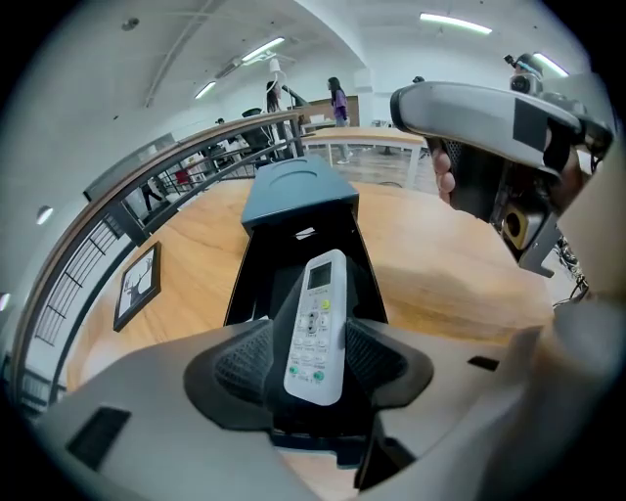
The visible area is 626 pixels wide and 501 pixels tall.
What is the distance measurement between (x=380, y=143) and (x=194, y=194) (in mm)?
1445

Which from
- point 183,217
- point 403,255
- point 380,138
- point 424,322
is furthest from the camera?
point 380,138

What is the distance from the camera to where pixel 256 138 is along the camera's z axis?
1.484m

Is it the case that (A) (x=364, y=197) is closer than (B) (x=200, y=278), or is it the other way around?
(B) (x=200, y=278)

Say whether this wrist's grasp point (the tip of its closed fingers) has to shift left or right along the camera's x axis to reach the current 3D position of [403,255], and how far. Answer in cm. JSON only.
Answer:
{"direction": "right", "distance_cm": 14.1}

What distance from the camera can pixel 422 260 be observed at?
21.2cm

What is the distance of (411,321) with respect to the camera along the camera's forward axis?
158 mm

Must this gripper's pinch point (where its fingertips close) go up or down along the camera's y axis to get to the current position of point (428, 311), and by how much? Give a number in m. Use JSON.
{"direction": "down", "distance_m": 0.029}

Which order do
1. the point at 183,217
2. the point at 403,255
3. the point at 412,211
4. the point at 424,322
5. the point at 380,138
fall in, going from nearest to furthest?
the point at 424,322 → the point at 403,255 → the point at 412,211 → the point at 183,217 → the point at 380,138

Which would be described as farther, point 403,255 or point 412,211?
point 412,211

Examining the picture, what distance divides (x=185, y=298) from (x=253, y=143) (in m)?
2.039

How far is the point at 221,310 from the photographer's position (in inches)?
7.81

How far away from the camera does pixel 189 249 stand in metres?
0.312

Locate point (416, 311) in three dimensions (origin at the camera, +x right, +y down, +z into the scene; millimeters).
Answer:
(135, 82, 164)

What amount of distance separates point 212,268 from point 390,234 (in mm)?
351

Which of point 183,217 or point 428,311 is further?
point 183,217

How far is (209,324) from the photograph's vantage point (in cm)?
18.4

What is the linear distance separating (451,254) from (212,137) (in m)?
1.019

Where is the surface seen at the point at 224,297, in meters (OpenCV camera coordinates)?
(-0.145, 0.078, 0.213)

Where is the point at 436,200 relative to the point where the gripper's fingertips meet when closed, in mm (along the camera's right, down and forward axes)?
(315, -185, 202)

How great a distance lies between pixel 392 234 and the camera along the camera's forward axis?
25.8cm

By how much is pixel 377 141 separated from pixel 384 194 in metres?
1.145

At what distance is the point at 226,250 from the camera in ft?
0.948

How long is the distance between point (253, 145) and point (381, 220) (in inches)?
79.89

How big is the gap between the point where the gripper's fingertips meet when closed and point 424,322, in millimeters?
147

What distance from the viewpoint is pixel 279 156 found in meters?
1.455

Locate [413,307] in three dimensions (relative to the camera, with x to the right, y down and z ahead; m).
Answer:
(0.133, 0.077, 0.168)
